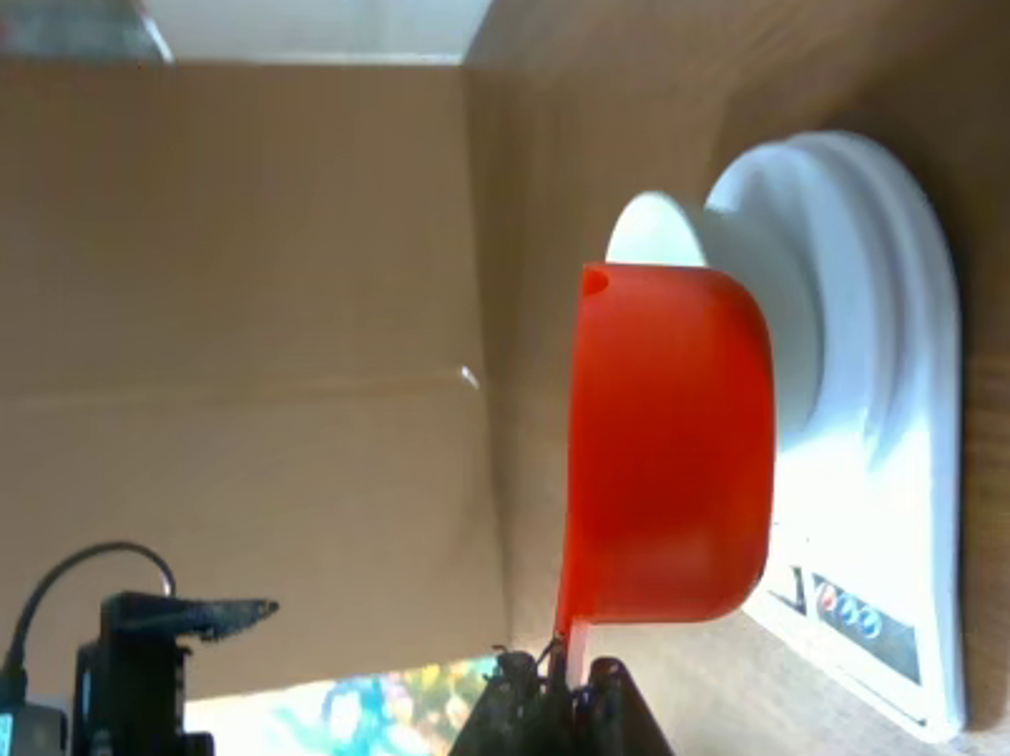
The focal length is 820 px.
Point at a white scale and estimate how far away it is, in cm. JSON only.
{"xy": [815, 227], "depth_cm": 28.7}
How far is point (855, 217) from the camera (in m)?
0.270
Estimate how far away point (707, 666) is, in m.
0.509
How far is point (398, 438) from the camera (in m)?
1.095
